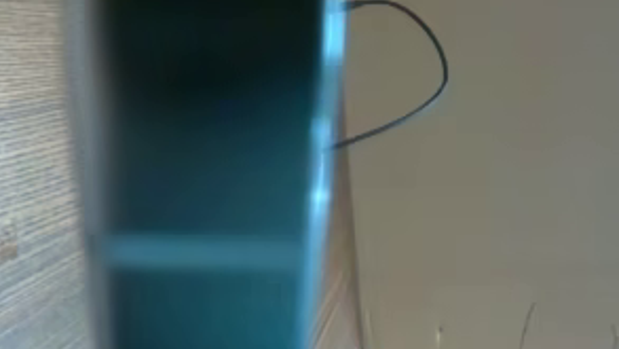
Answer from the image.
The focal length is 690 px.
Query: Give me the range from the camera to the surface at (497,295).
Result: Around 99.5 cm.
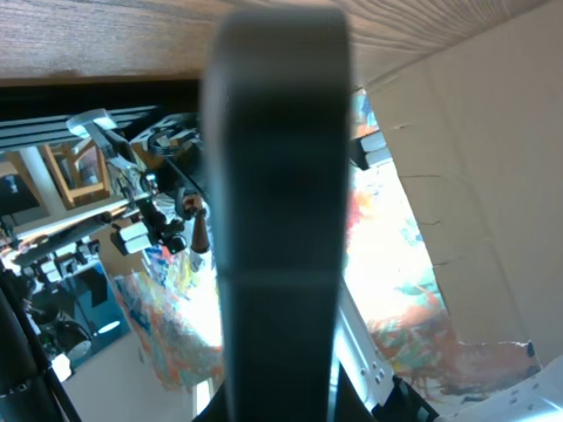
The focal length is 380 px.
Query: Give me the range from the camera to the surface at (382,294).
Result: Around 261.6 cm.
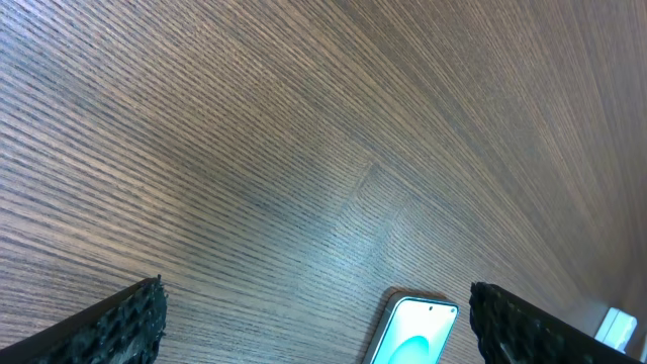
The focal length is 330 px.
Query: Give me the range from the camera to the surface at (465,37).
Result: Around 19.4 cm.
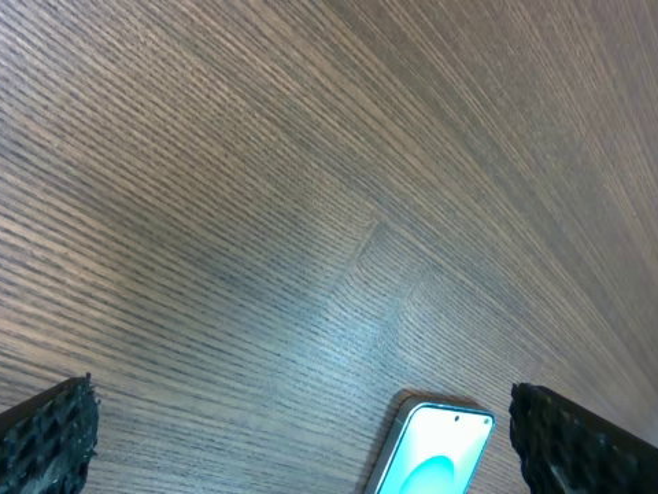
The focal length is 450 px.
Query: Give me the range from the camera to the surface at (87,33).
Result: Around 11.2 cm.
